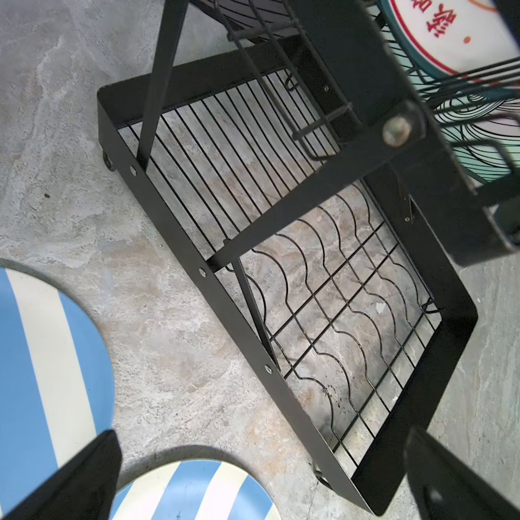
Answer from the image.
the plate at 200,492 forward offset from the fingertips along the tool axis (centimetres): 9
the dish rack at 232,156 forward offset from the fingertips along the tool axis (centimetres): 29
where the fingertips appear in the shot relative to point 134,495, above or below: above
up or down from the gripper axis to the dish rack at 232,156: up
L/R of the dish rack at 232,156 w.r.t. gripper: left
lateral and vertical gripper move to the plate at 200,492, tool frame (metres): left by 0.06, down by 0.19
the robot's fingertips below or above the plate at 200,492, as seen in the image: above
